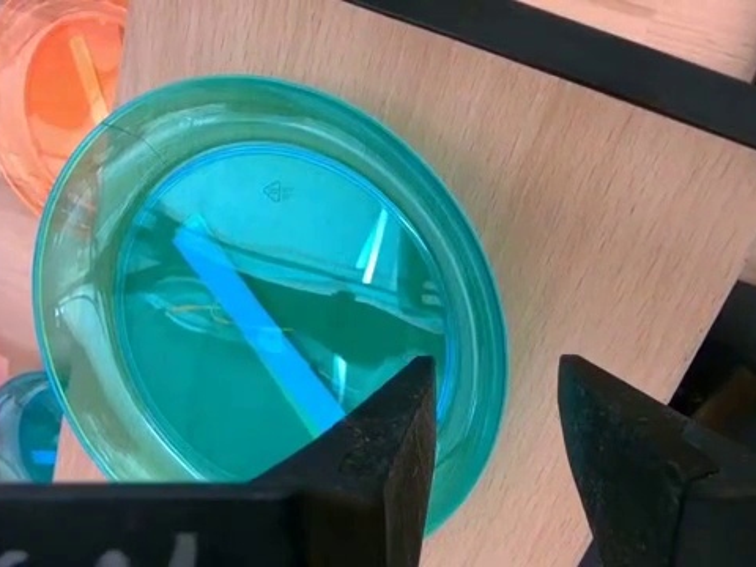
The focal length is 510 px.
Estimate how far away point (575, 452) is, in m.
0.095
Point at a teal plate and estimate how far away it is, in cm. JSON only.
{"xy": [254, 284], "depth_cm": 16.5}
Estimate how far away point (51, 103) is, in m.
0.337
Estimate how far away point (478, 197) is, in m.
0.156
